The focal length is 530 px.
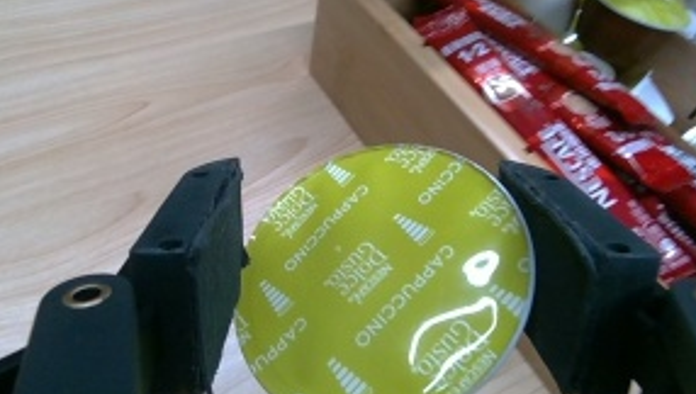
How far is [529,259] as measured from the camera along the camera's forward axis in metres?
0.08

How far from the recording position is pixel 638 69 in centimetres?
28.9

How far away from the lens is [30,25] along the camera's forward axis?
12.33 inches

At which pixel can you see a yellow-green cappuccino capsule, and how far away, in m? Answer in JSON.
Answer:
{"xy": [385, 283], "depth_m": 0.080}

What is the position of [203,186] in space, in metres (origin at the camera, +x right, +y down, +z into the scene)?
(-0.023, -0.002, 0.082)

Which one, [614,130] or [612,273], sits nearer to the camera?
[612,273]

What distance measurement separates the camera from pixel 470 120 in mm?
213

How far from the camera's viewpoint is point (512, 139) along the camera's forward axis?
207 millimetres

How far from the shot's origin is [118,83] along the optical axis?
0.29m

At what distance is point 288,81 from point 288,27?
0.06m

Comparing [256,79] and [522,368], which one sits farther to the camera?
[256,79]

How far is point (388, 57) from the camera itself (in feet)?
0.81

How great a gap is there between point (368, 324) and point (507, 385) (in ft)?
0.56

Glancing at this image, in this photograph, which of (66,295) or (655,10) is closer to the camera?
(66,295)

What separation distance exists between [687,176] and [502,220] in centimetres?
16.6

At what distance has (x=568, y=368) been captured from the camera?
0.237 ft

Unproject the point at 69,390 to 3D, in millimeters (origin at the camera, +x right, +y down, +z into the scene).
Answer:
(-26, 18, 49)
